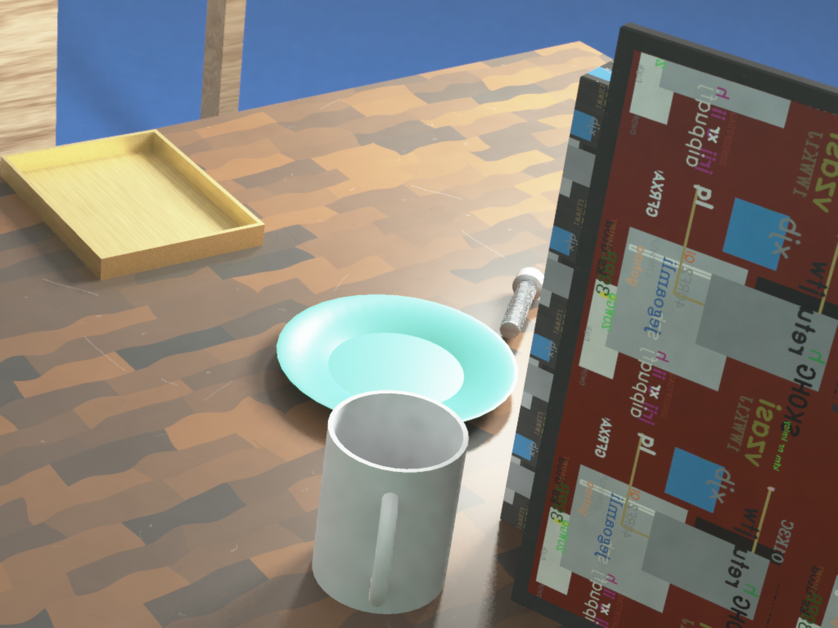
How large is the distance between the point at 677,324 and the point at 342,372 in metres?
0.48

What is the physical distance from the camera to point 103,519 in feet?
3.59

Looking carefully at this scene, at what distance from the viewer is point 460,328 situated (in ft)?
4.34

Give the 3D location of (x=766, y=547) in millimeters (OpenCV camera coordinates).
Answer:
(170, 114, 849)

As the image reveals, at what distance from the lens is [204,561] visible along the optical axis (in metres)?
1.07

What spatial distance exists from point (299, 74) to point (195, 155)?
2.35 meters

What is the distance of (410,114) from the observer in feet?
5.50

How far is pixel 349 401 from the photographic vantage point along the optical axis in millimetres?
1051

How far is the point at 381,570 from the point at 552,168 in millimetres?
701

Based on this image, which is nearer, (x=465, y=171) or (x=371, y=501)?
(x=371, y=501)

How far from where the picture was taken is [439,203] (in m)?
1.52

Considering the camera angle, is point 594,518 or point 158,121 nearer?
point 594,518

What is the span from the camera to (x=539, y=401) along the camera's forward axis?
108.7cm

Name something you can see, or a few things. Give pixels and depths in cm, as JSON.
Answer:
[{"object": "tray", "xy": [130, 203], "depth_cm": 145.0}, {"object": "mug", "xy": [387, 509], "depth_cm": 98.8}]

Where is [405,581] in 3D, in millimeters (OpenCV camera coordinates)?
(-8, 160, 1040)

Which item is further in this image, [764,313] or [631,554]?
[631,554]

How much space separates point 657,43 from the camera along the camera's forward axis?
0.77 meters
